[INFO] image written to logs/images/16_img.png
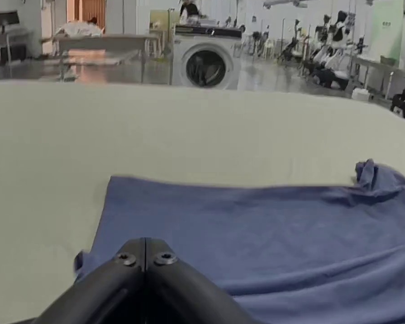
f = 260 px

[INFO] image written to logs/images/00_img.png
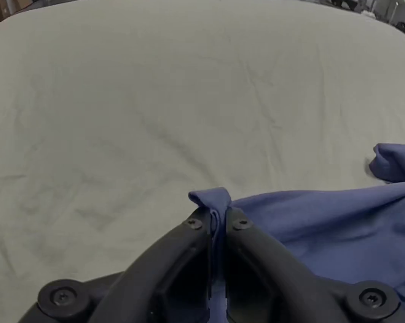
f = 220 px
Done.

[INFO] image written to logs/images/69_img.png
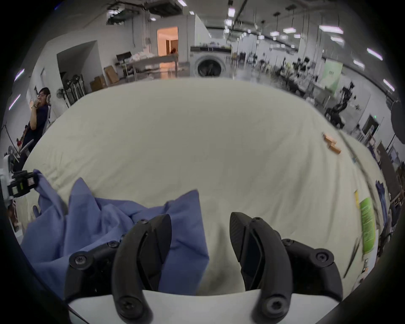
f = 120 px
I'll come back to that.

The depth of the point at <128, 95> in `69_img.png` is 45.8cm.
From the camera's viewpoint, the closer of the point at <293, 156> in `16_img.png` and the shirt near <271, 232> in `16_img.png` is the shirt near <271, 232> in `16_img.png`.
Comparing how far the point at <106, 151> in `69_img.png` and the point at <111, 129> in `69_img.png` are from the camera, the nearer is the point at <106, 151> in `69_img.png`.
